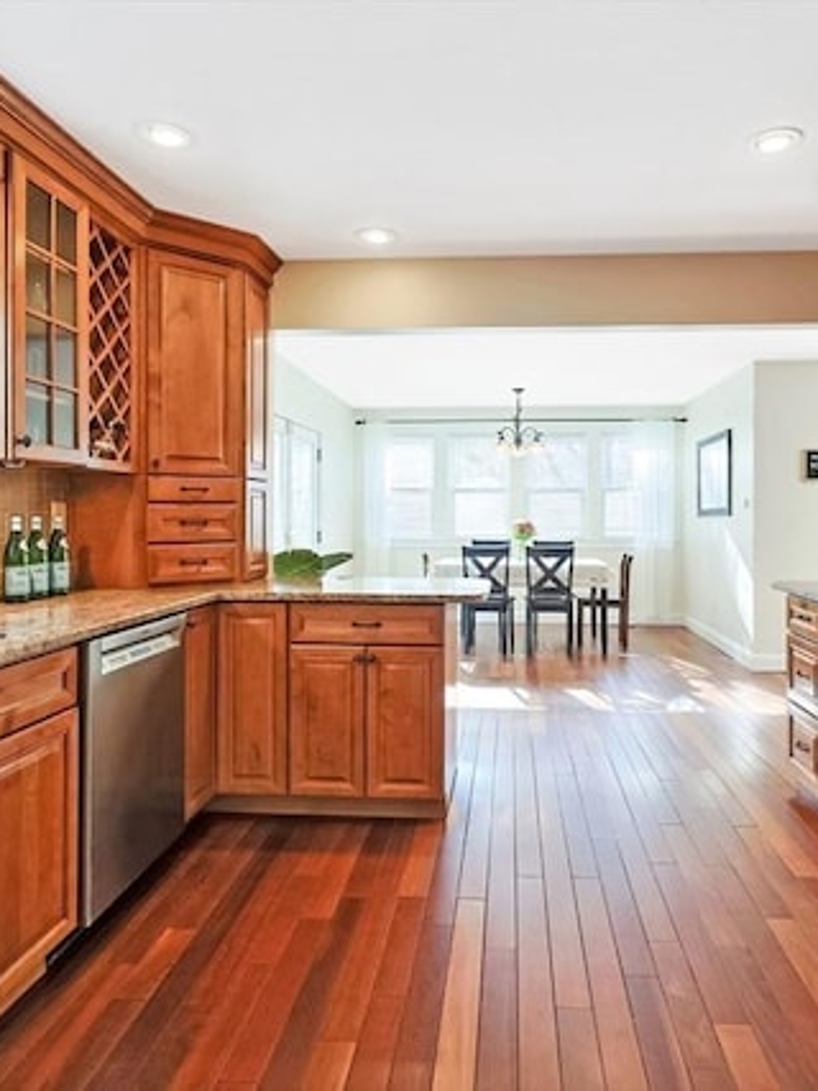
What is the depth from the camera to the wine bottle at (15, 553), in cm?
251.8
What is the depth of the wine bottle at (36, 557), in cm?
260.8
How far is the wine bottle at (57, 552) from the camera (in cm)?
270.9
